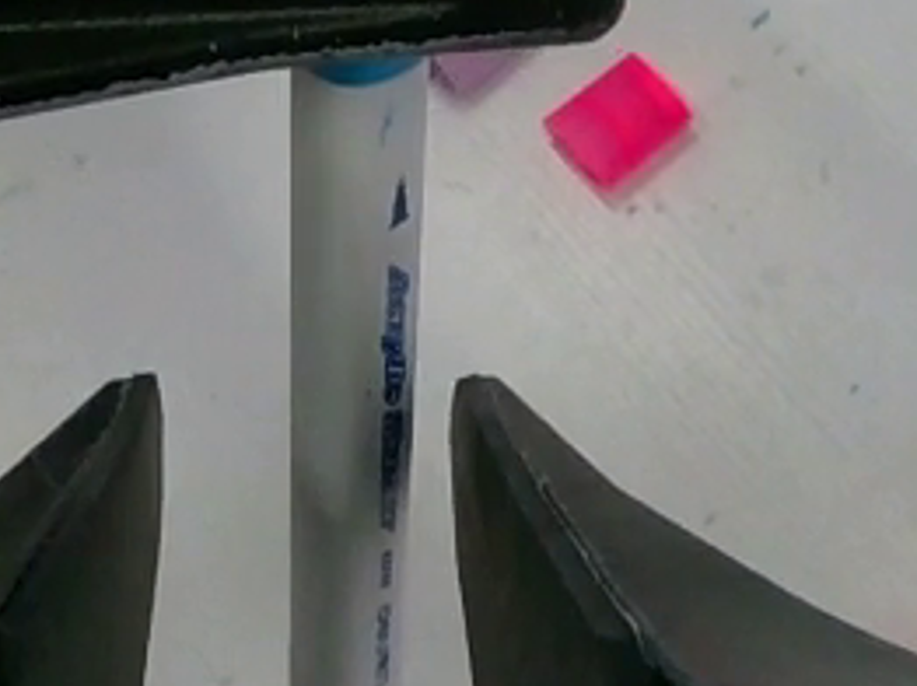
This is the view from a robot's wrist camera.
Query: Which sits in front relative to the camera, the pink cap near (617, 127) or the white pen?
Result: white pen
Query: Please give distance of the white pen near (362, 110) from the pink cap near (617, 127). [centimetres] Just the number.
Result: 26.1
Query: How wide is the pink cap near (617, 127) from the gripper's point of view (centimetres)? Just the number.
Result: 3.2
